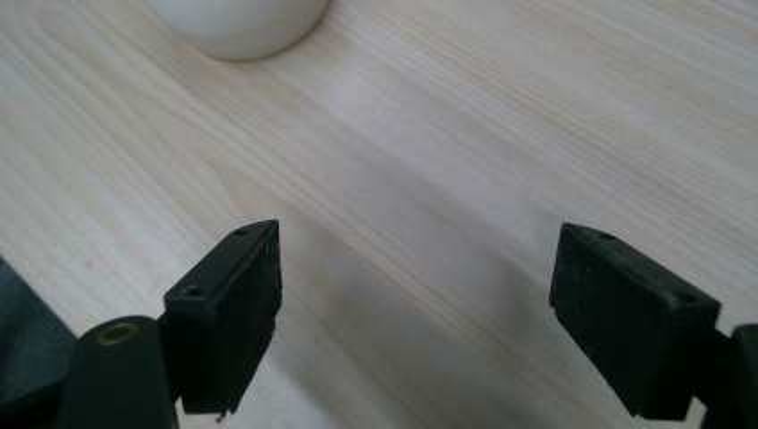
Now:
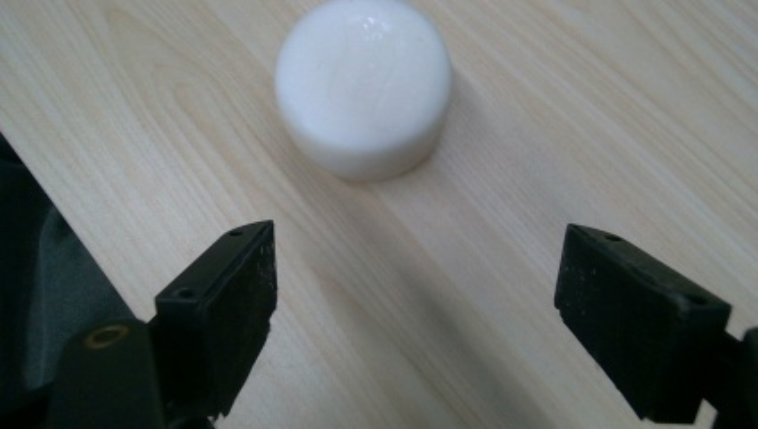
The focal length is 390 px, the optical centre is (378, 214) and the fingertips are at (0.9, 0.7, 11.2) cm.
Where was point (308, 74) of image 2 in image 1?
out of view
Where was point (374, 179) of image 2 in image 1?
[265, 55]
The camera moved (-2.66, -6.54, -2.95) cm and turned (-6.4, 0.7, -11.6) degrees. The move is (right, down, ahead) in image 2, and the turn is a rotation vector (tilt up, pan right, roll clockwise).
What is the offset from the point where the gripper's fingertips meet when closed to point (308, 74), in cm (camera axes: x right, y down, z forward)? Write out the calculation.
In image 1: out of view, so can't triangulate
Estimated depth ~ 13.6 cm
Right of the camera = (x - centre x) * depth / focal length = (308 - 378) * 13.6 / 390 = -2.4 cm
Down from the camera = (y - centre y) * depth / focal length = (74 - 214) * 13.6 / 390 = -4.9 cm
From the fingertips = (right, down, depth) - fingertips = (-2.4, -4.9, 13.6) - (0.9, 0.7, 11.2) = (-3.3, -5.6, 2.4) cm
Between the fingers? no
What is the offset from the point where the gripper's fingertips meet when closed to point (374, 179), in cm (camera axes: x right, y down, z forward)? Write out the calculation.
In image 1: (265, 55)
Lens distortion: small
Corrected for the turn = (265, 55) rotated by (6.4, -0.7, 11.6) degrees = (294, -21)
Parallax in y = -21 - 179 = -200 px
Pixels from centre = -21 - 214 = -235 px
Depth = (focal length * move down - pixels from centre * move ahead) / parallax = (390 * (-6.54) - (-235) * (-2.95)) / (-200) = (-2550.6 - 693.25) / (-200) = -3243.85 / (-200) = 16.2 cm
Right of the camera = (x - centre x) * depth / focal length = (374 - 378) * 16.2 / 390 = -0.2 cm
Down from the camera = (y - centre y) * depth / focal length = (179 - 214) * 16.2 / 390 = -1.5 cm
From the fingertips = (right, down, depth) - fingertips = (-0.2, -1.5, 16.2) - (0.9, 0.7, 11.2) = (-1.1, -2.2, 5.0) cm
Between the fingers? no
